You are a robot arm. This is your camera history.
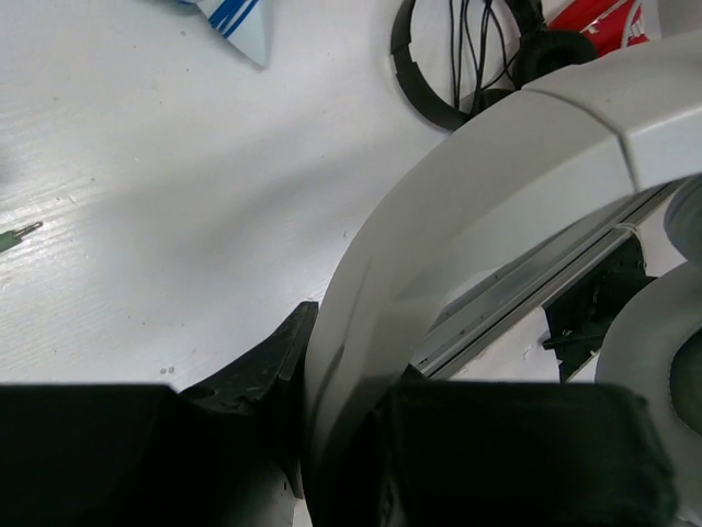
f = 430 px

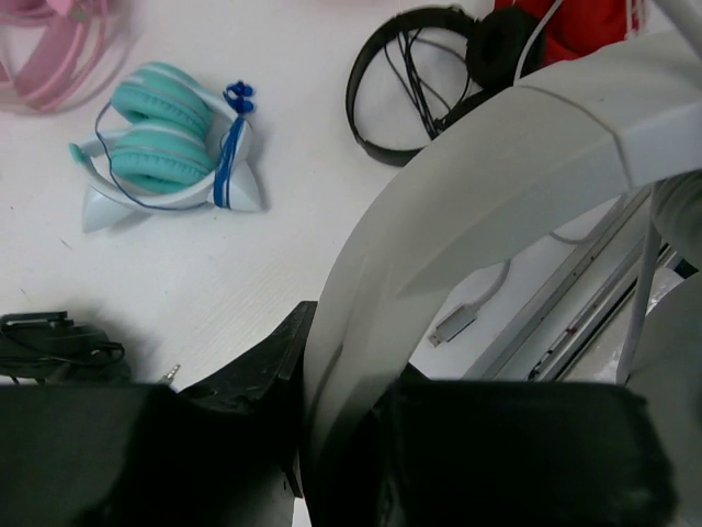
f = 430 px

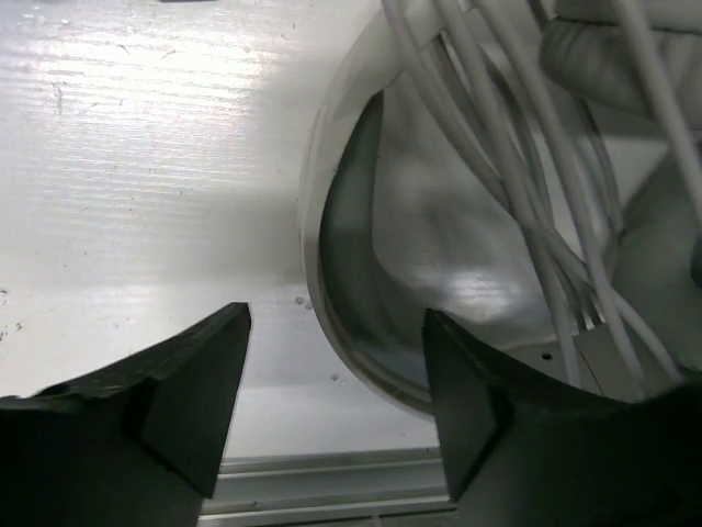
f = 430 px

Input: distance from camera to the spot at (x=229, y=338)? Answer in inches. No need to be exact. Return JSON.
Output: {"value_in": 5}
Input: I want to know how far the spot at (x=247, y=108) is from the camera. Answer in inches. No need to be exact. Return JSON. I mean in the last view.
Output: {"value_in": 6}
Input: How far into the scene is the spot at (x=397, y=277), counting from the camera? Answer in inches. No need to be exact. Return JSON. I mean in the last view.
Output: {"value_in": 7}
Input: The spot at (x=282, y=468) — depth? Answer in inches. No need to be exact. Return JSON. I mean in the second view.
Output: {"value_in": 3}
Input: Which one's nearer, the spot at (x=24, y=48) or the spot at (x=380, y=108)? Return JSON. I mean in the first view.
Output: {"value": "spot at (x=24, y=48)"}
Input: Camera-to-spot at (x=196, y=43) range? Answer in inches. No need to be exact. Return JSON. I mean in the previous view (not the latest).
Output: {"value_in": 19}
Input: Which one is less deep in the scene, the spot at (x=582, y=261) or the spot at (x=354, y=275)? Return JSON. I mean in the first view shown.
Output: {"value": "spot at (x=354, y=275)"}
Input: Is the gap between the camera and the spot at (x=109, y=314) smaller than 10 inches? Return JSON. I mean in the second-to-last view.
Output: {"value": false}
